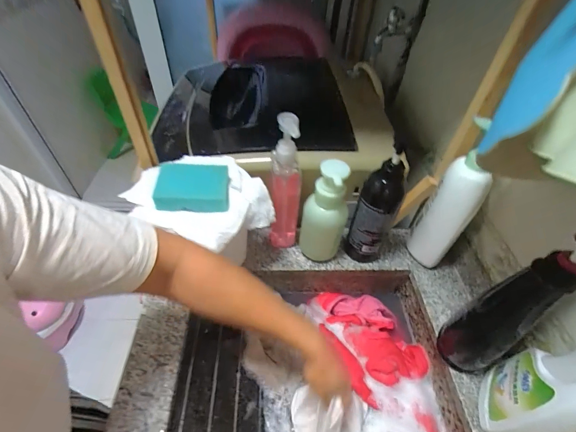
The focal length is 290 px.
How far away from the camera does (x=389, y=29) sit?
68.4 cm

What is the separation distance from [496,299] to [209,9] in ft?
3.297

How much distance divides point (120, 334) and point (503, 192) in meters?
1.251

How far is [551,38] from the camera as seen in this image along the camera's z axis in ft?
0.842

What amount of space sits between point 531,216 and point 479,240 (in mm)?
81

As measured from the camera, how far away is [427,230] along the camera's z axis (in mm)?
517

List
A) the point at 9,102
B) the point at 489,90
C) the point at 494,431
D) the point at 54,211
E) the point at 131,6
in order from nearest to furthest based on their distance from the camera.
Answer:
1. the point at 54,211
2. the point at 494,431
3. the point at 489,90
4. the point at 131,6
5. the point at 9,102

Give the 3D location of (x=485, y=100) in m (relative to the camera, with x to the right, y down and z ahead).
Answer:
(0.296, -0.172, 0.439)

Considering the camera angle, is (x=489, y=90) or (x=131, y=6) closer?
(x=489, y=90)

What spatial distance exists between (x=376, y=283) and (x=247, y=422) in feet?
1.094

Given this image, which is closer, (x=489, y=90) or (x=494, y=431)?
(x=494, y=431)

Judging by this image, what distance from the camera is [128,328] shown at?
111.8cm

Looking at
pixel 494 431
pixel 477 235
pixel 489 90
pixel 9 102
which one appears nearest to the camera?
pixel 494 431

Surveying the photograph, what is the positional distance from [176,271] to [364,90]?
1.829 feet

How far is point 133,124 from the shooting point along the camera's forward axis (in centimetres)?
43.3

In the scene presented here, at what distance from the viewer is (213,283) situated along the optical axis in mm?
326

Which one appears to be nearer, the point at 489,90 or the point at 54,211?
the point at 54,211

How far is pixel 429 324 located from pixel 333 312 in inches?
6.79

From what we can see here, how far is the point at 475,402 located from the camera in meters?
0.404

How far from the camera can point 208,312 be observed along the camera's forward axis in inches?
13.13

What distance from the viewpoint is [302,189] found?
558 millimetres

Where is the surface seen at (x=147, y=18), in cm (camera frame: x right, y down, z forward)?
(-45.5, -64.0, 94.8)

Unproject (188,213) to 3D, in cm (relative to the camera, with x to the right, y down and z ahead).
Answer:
(-14.2, -0.4, 42.0)
